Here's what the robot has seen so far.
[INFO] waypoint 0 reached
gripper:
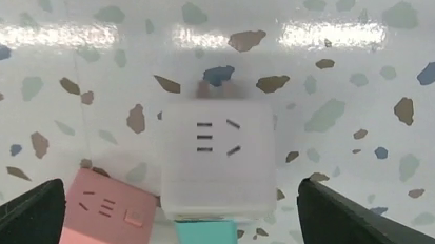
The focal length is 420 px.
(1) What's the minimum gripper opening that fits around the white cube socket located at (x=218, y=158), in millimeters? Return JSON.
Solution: {"value_mm": 58}
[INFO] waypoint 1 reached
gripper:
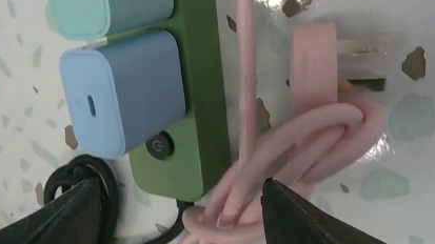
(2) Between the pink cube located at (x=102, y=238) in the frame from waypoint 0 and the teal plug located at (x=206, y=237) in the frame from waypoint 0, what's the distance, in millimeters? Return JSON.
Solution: {"value_mm": 71}
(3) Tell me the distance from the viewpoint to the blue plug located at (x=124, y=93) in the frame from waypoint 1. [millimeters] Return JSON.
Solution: {"value_mm": 147}
